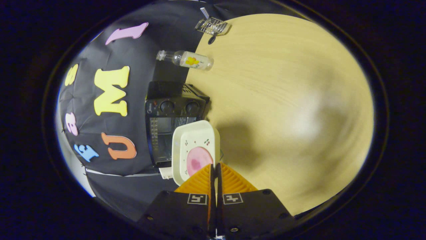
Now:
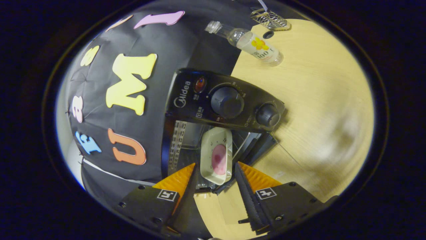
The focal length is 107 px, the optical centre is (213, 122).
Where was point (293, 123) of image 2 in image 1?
[214, 109]
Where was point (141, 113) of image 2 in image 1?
[125, 114]
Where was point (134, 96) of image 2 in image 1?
[117, 102]
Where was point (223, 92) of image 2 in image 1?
[164, 104]
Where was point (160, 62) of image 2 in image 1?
[133, 72]
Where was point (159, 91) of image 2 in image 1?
[136, 95]
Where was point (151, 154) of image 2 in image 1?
[139, 145]
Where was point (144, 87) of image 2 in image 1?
[124, 94]
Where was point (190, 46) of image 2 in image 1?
[154, 56]
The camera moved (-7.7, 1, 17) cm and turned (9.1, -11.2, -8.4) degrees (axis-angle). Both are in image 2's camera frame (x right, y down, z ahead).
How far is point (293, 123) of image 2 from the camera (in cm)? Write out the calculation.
Same point in image 1: (214, 109)
Lens distortion: too large to triangulate
Estimated depth ≈ 15.7 cm
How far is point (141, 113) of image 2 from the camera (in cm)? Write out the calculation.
Same point in image 1: (125, 114)
Lens distortion: too large to triangulate
Estimated depth ≈ 47.0 cm
